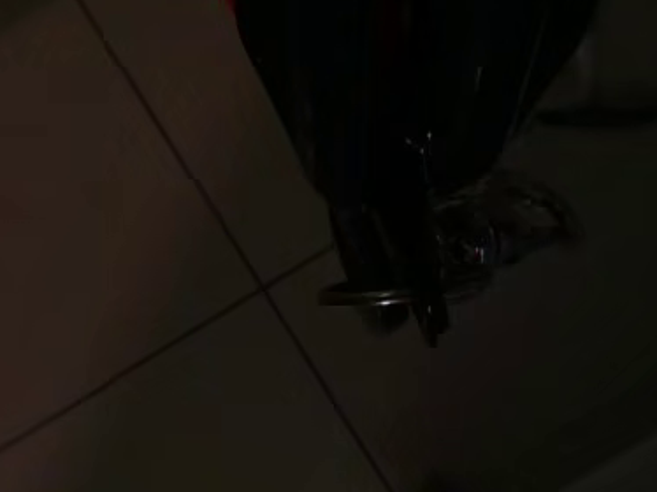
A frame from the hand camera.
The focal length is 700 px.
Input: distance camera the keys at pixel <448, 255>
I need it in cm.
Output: It's about 9.4cm away.
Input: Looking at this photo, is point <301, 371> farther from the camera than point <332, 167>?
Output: yes
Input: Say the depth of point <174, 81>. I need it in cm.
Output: The depth is 64.7cm.
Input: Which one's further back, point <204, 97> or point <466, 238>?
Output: Point <204, 97> is the farther one.
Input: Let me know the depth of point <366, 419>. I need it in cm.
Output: 69.4cm or so.
